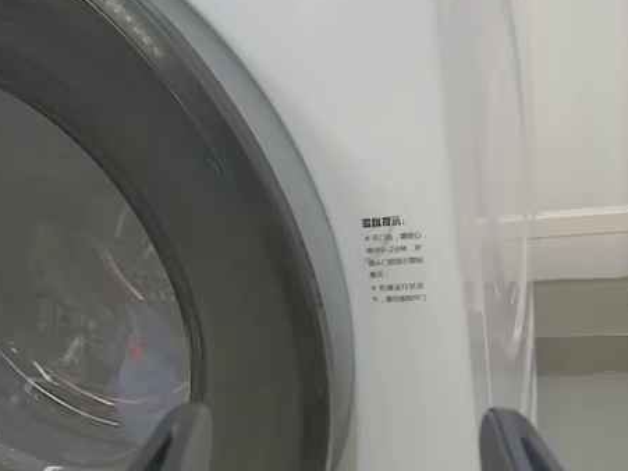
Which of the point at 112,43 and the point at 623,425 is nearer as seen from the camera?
the point at 112,43

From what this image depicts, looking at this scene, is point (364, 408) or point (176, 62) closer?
point (176, 62)

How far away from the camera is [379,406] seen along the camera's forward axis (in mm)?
365

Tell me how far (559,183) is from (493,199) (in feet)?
2.245

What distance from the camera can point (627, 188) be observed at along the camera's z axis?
1021 millimetres

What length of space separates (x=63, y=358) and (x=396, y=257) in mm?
312

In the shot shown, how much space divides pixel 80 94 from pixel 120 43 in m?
0.042

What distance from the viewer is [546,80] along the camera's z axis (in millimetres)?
1012

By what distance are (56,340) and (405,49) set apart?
36.0 centimetres

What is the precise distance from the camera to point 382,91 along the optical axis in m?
0.317

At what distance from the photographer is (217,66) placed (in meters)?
0.321

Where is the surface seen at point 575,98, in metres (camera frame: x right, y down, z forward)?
(0.380, -0.197, 1.007)

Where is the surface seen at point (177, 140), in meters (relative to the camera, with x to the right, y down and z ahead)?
(-0.061, -0.042, 0.316)

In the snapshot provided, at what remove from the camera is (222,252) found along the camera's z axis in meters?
0.331

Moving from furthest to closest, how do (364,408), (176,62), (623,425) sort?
(623,425)
(364,408)
(176,62)

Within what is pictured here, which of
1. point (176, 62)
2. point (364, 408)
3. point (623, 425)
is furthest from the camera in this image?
point (623, 425)

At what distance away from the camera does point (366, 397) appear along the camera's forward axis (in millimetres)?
367

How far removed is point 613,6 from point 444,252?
2.571 ft

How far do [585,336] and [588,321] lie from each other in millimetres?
41

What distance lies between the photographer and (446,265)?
330 mm

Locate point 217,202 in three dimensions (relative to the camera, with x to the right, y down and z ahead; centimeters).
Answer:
(-4.4, -1.4, 32.0)

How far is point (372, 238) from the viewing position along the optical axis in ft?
1.111
